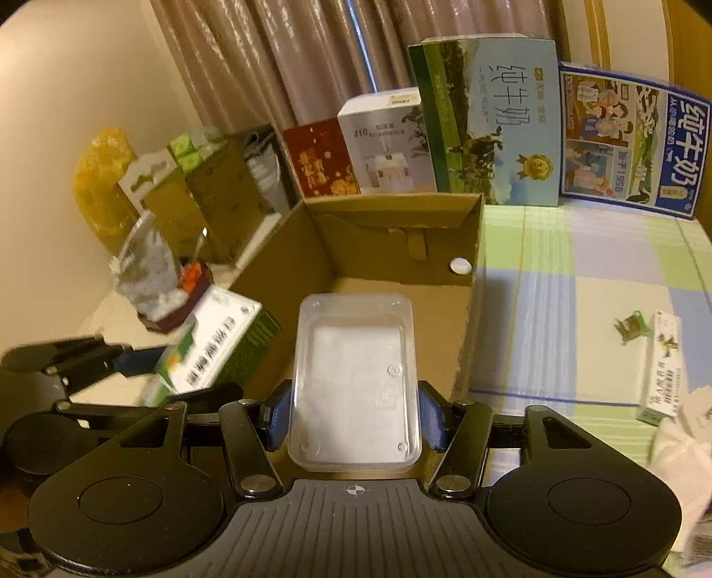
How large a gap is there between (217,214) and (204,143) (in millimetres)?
372

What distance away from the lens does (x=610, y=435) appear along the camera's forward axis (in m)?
0.22

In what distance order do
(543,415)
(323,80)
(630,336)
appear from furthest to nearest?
(323,80)
(630,336)
(543,415)

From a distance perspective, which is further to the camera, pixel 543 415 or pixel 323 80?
pixel 323 80

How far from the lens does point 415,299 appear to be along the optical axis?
1.308 ft

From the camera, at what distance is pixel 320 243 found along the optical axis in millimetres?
425

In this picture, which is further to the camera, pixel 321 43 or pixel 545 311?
pixel 321 43

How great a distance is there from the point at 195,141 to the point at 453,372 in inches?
52.65

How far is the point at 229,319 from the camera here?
198 mm

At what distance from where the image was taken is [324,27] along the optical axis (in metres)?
1.00

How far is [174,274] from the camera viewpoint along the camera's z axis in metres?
1.03

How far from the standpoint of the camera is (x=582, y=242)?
0.38m

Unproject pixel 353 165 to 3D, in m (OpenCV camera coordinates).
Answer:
(0.000, -0.238, 0.518)

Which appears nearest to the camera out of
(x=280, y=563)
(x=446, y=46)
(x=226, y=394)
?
(x=280, y=563)

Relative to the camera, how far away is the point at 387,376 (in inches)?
5.40

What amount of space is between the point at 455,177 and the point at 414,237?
0.20 meters

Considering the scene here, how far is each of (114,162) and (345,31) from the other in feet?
3.62

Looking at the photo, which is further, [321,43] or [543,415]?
[321,43]

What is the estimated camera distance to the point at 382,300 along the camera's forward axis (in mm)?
155

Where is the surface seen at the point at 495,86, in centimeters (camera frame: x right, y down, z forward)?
(18.8, -29.6, 34.2)

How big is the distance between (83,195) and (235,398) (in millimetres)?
1464

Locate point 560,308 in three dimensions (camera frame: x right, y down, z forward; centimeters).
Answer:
(23.7, 0.0, 33.0)

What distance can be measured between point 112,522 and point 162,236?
1184 millimetres
